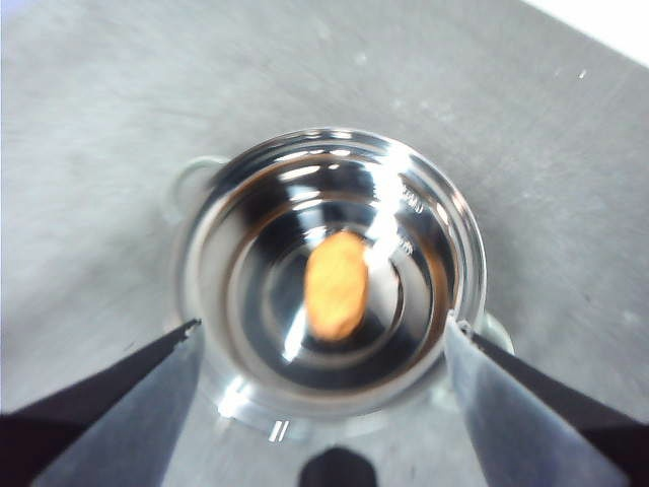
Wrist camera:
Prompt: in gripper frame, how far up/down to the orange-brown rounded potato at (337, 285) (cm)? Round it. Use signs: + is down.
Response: 10

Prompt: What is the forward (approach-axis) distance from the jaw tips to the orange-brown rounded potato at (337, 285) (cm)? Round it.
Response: 22

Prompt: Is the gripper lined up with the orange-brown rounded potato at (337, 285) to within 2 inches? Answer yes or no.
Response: no

